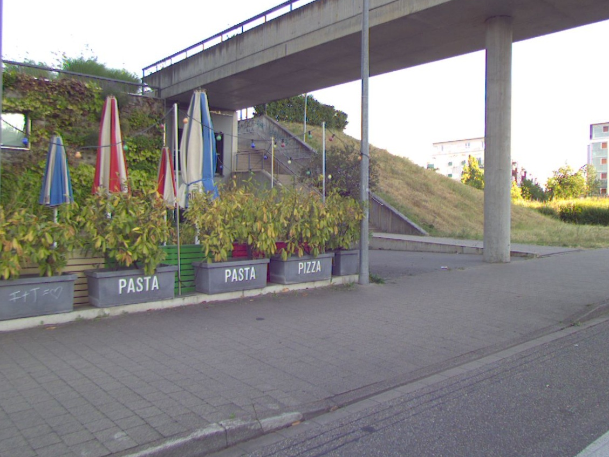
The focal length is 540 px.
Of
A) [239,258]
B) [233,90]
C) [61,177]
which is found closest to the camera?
[239,258]

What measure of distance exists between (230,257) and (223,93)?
14.2 m

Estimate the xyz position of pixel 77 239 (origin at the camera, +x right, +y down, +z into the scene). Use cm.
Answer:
(-267, 12, 634)

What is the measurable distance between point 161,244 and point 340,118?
25106 mm

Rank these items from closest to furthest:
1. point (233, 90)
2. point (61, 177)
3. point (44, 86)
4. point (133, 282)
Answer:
point (133, 282), point (61, 177), point (44, 86), point (233, 90)

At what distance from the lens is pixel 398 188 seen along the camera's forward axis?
952 inches

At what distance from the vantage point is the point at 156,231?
6.81 meters

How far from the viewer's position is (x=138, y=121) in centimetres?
2079

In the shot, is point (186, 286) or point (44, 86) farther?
point (44, 86)

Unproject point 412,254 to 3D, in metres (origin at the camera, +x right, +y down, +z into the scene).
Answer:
(2.86, 0.66, 14.16)

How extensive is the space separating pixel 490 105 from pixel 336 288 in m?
6.60

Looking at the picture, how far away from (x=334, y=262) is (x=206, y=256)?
2.34 meters

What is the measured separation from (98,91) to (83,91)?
0.63 m

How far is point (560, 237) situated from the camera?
18398mm

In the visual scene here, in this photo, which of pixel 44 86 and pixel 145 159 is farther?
pixel 145 159

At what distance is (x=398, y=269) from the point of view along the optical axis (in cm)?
1060

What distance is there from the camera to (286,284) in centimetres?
824

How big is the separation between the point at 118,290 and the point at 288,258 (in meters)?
2.53

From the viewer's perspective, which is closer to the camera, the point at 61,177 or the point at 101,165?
the point at 101,165

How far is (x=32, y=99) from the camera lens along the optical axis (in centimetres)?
1826

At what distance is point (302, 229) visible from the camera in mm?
8276

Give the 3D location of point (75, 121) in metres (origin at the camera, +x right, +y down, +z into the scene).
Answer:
(-8.24, -3.74, 19.31)

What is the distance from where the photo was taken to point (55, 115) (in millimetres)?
18910
